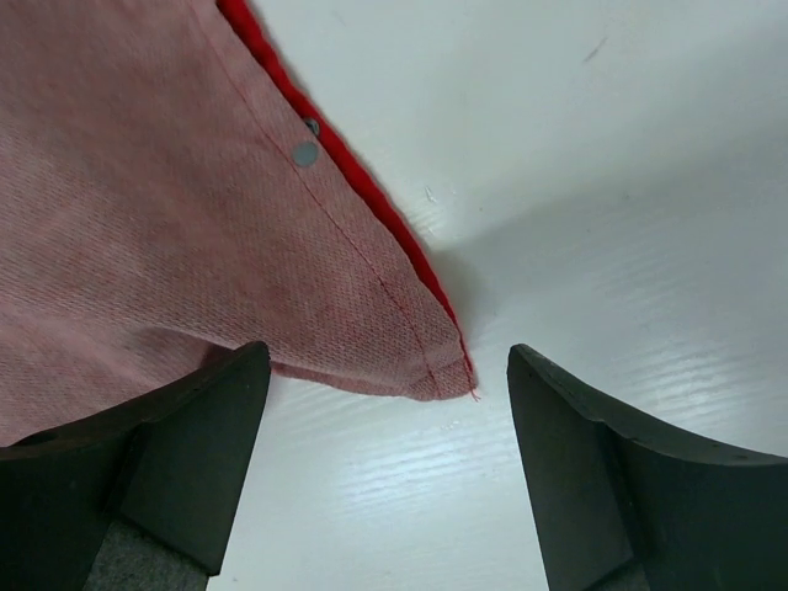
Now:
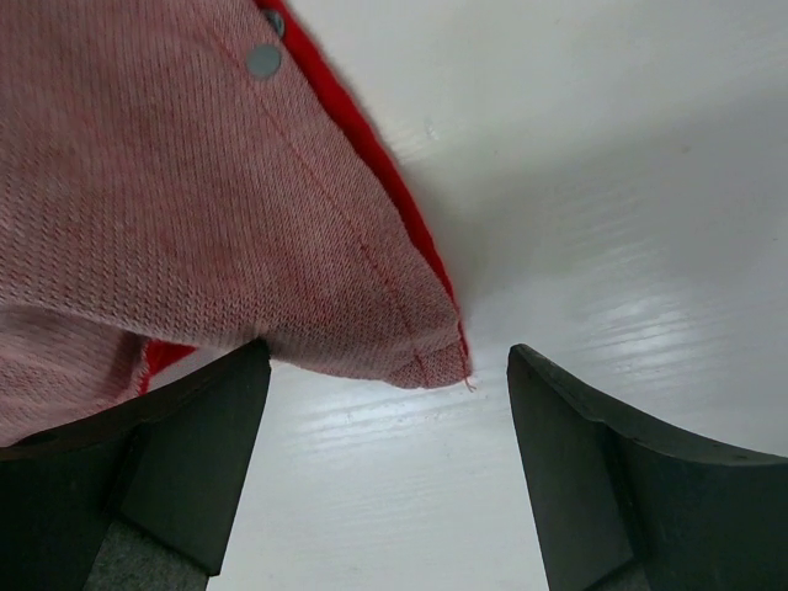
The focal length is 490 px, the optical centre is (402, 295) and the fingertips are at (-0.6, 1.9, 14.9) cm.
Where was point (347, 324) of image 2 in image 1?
[372, 340]
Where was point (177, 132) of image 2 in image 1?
[245, 207]
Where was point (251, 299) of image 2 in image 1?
[297, 325]
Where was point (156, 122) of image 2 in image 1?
[231, 201]
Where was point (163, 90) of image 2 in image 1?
[235, 179]
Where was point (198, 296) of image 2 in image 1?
[262, 322]
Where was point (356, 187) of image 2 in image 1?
[375, 240]
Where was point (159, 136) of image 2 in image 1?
[232, 210]
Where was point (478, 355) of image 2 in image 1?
[480, 370]
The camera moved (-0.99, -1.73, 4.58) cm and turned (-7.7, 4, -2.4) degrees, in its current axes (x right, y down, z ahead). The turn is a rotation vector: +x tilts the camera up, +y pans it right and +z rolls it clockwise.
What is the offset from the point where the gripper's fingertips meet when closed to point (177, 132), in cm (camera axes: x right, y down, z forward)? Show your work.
Match in image 1: (245, 207)
Lens distortion: small
Without the rotation = (245, 207) rotated by (7.7, -4, 2.4) degrees = (205, 126)
Parallax in x = 205 − 177 = 28 px
Pixels from centre = 205 − 402 = -197 px
Depth = (focal length × move right − pixels from centre × move ahead) ÷ parallax = (490 × (-0.99) − (-197) × 4.58) ÷ 28 = (-485.1 − (-902.26)) ÷ 28 = 417.16 ÷ 28 = 14.9 cm
Right of the camera = (x − centre x) × depth ÷ focal length = (177 − 402) × 14.9 ÷ 490 = -6.8 cm
Down from the camera = (y − centre y) × depth ÷ focal length = (132 − 295) × 14.9 ÷ 490 = -5.0 cm
From the fingertips = (right, down, depth) − fingertips = (-6.8, -5.0, 14.9) − (-0.6, 1.9, 14.9) = (-6.2, -6.9, 0.0) cm
Would closing now pinch that exact spot? no
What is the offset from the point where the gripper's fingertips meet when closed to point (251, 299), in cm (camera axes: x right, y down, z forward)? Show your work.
Match in image 1: (297, 325)
Lens distortion: small
Without the rotation = (297, 325) rotated by (7.7, -4, 2.4) degrees = (261, 254)
Parallax in y = 254 − 299 = -45 px
Pixels from centre = 254 − 295 = -41 px
Depth = (focal length × move down − pixels from centre × move ahead) ÷ parallax = (490 × (-1.73) − (-41) × 4.58) ÷ (-45) = (-847.7 − (-187.78)) ÷ (-45) = -659.92 ÷ (-45) = 14.7 cm
Right of the camera = (x − centre x) × depth ÷ focal length = (251 − 402) × 14.7 ÷ 490 = -4.5 cm
Down from the camera = (y − centre y) × depth ÷ focal length = (299 − 295) × 14.7 ÷ 490 = 0.1 cm
From the fingertips = (right, down, depth) − fingertips = (-4.5, 0.1, 14.7) − (-0.6, 1.9, 14.9) = (-3.9, -1.8, -0.2) cm
Would closing now pinch that exact spot? maybe
